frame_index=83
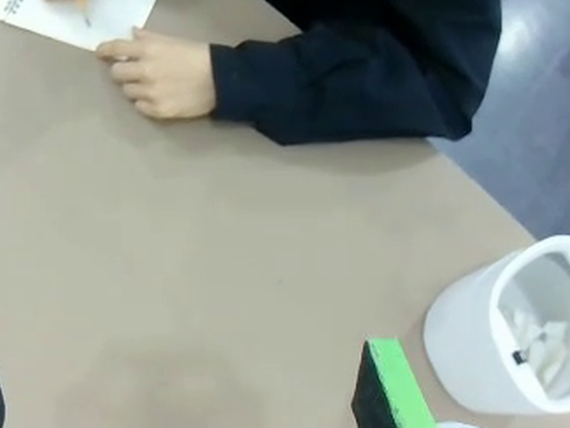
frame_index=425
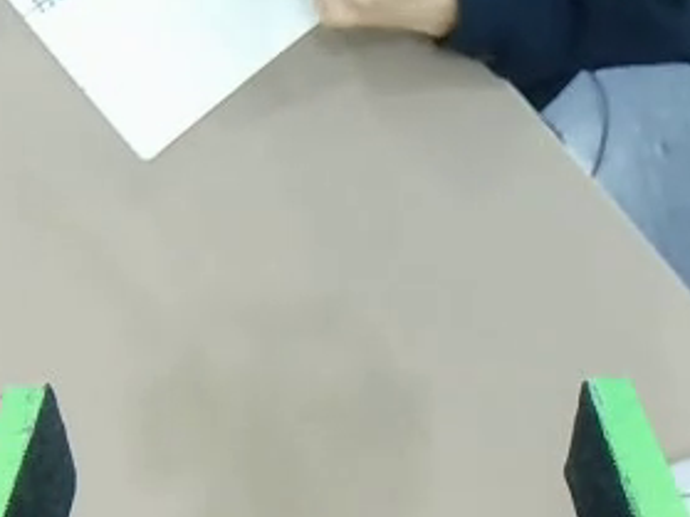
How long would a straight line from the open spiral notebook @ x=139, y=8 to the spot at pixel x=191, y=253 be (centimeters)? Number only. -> 17.7
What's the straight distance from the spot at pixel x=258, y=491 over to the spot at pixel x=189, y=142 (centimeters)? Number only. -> 23.0
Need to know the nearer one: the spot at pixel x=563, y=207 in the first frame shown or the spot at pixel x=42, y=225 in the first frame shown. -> spot at pixel x=42, y=225 in the first frame shown
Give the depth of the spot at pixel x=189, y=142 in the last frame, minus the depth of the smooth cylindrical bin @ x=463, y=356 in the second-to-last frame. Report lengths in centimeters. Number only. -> 7.8
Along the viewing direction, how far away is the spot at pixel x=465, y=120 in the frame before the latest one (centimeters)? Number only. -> 63.1
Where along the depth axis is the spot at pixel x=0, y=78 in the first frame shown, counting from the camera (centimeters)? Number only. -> 58.2
